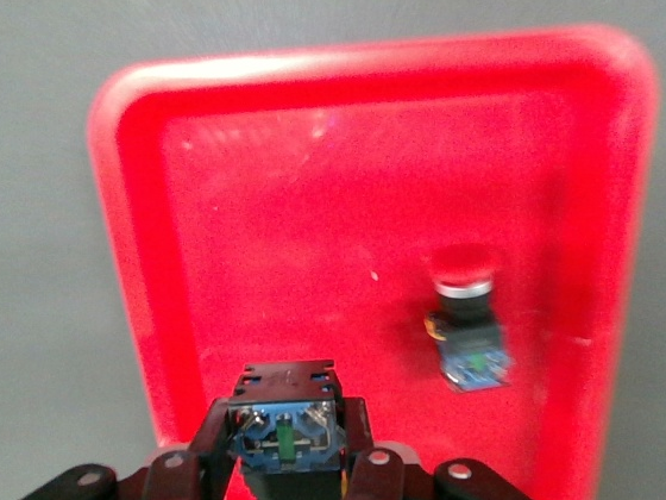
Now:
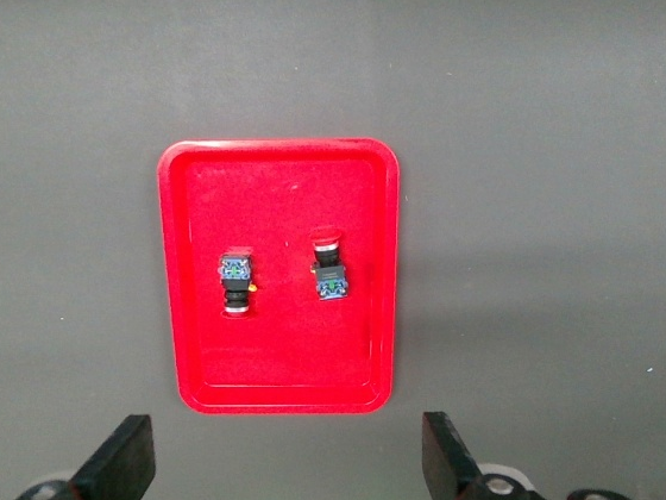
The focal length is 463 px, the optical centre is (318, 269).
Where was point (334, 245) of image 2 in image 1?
[484, 287]
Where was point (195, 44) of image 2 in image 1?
out of view
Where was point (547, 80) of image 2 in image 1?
out of view
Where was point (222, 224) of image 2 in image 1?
[242, 243]
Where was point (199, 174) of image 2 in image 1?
[185, 141]
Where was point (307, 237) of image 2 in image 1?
[417, 262]
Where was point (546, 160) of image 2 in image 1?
out of view
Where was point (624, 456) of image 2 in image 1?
out of view
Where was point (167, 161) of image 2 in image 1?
[108, 117]
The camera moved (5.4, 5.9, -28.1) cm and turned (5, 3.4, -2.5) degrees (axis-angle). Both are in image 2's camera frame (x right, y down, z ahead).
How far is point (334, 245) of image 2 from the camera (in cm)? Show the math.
In image 1: (484, 287)
Lens distortion: small
Without the rotation = (484, 287) rotated by (-5, -3.4, 2.5) degrees = (453, 334)
Shift in x = 453 - 334 = 119 px
Pixels from centre = 453 - 318 = 135 px
Depth = (focal length * move right - pixels from centre * move ahead) / shift = (463 * 5.4 - 135 * (-28.1)) / 119 = (2500.2 - (-3793.5)) / 119 = 6293.7 / 119 = 52.9 cm
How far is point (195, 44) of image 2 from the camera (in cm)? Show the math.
In image 1: out of view, so can't triangulate
Depth by eye: about 49.6 cm
